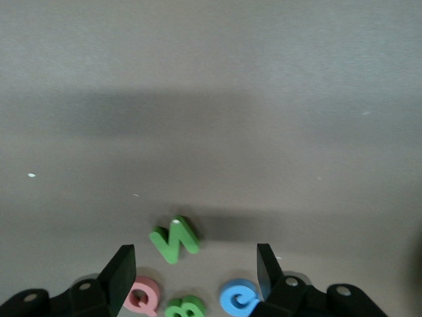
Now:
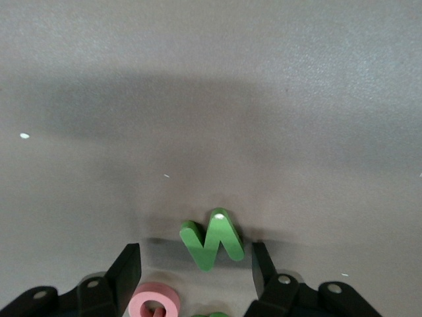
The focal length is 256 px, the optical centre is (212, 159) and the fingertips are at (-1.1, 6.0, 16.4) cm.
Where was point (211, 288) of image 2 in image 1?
[181, 276]
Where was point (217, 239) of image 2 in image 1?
[177, 238]
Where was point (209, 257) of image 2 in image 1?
[173, 252]
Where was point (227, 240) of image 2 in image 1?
[184, 239]
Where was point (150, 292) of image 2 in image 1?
[134, 283]
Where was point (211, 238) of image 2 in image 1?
[173, 238]
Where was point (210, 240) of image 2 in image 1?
[172, 240]
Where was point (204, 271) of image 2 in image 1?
[171, 263]
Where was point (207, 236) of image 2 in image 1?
[170, 237]
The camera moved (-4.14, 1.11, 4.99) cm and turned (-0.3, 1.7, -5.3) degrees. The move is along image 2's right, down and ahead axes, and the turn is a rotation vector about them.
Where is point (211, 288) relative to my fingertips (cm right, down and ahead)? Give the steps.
Same point in image 1: (181, 276)
Lens distortion: small
With the camera's turn undone = (181, 276) rotated by (0.3, -1.7, 5.3) degrees = (163, 271)
Parallax in x = 163 − 211 = -48 px
Pixels from centre = 163 − 212 = -49 px
Depth = (focal length × move right − pixels from centre × move ahead) / parallax = (256 × (-4.14) − (-49) × 4.99) / (-48) = (-1059.84 − (-244.51)) / (-48) = -815.33 / (-48) = 17.0 cm
Right of the camera = (x − centre x) × depth / focal length = (211 − 212) × 17.0 / 256 = -0.1 cm
Down from the camera = (y − centre y) × depth / focal length = (288 − 159) × 17.0 / 256 = 8.6 cm
From the fingertips = (right, down, depth) − fingertips = (-0.1, 8.6, 17.0) − (-1.1, 6.0, 16.4) = (1.0, 2.6, 0.6) cm
Would closing now pinch that exact spot? no
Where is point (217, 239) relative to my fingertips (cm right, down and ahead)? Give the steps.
Same point in image 1: (177, 238)
Lens distortion: small
With the camera's turn undone = (177, 238) rotated by (0.3, -1.7, 5.3) degrees = (162, 233)
Parallax in x = 162 − 217 = -55 px
Pixels from centre = 162 − 212 = -50 px
Depth = (focal length × move right − pixels from centre × move ahead) / parallax = (256 × (-4.14) − (-50) × 4.99) / (-55) = (-1059.84 − (-249.5)) / (-55) = -810.34 / (-55) = 14.7 cm
Right of the camera = (x − centre x) × depth / focal length = (217 − 212) × 14.7 / 256 = 0.3 cm
Down from the camera = (y − centre y) × depth / focal length = (239 − 159) × 14.7 / 256 = 4.6 cm
From the fingertips = (right, down, depth) − fingertips = (0.3, 4.6, 14.7) − (-1.1, 6.0, 16.4) = (1.4, -1.4, -1.7) cm
Would closing now pinch that exact spot? maybe
